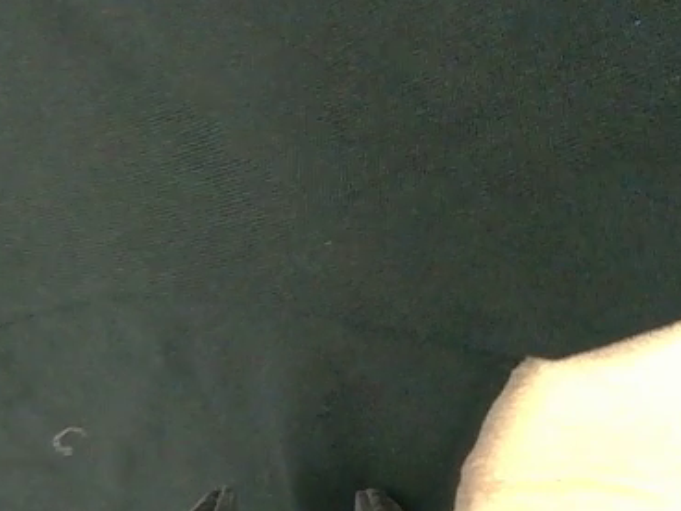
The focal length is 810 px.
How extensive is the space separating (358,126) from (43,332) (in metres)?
0.100

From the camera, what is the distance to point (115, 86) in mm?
153

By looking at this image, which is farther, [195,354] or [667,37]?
[195,354]

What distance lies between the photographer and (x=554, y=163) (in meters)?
0.123

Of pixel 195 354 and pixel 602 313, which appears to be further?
pixel 195 354

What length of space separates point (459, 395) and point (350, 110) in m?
0.054

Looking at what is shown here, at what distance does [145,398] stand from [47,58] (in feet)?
0.250

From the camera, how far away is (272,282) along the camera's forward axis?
0.153 m

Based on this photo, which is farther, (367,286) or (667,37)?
(367,286)

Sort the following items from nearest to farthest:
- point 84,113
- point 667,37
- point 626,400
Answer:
point 667,37, point 626,400, point 84,113

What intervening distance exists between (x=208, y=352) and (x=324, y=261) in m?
0.037

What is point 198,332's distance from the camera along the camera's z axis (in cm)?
16.5

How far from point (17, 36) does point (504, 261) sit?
10.5cm

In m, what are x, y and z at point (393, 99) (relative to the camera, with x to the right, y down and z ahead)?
(0.008, -0.025, 0.130)

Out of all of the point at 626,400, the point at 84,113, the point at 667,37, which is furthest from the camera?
the point at 84,113

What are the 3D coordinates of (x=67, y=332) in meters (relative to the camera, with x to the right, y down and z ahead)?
(-0.064, 0.018, 0.184)

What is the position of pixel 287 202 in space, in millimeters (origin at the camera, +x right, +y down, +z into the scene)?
(-10, -9, 145)

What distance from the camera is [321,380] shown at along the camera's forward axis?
15.6cm

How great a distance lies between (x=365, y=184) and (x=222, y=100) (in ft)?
0.098

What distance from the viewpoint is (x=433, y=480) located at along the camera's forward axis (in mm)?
153

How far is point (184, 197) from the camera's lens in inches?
6.08

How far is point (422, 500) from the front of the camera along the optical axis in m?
0.156

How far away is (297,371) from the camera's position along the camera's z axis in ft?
0.517
